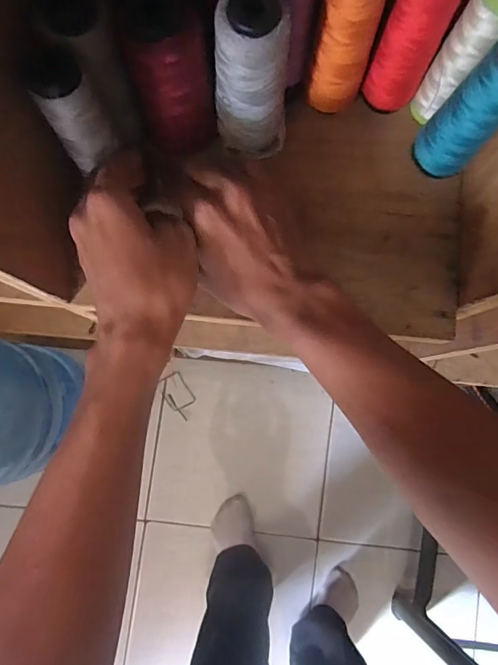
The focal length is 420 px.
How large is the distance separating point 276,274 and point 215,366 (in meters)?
0.71

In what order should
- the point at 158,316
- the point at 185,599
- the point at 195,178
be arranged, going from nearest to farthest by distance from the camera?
the point at 158,316, the point at 195,178, the point at 185,599

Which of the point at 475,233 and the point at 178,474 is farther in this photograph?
the point at 178,474

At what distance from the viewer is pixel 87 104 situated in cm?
25.9

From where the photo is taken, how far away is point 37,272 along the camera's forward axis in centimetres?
28.7

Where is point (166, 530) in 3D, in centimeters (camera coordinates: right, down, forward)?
(-18.7, 45.4, 94.3)

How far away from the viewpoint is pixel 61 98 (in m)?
0.25

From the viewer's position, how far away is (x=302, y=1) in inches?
10.93

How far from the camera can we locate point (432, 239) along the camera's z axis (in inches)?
13.76

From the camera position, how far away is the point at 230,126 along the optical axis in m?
0.33

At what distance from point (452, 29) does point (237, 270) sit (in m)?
0.23

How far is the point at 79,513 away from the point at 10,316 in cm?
57.4

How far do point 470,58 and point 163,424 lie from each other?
86.8 cm

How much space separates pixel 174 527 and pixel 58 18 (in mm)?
931

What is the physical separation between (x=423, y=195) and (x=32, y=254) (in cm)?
30.3

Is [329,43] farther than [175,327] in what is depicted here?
Yes

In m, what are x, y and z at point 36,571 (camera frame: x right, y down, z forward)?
(-0.099, 0.112, 0.195)

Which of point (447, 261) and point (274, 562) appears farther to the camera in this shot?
point (274, 562)

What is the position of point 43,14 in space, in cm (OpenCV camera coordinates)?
(-11.5, -17.9, 25.3)

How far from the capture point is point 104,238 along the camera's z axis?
24.9 cm

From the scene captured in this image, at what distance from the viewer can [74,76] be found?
0.25 metres

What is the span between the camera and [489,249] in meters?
0.30

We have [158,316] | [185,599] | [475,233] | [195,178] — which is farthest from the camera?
[185,599]
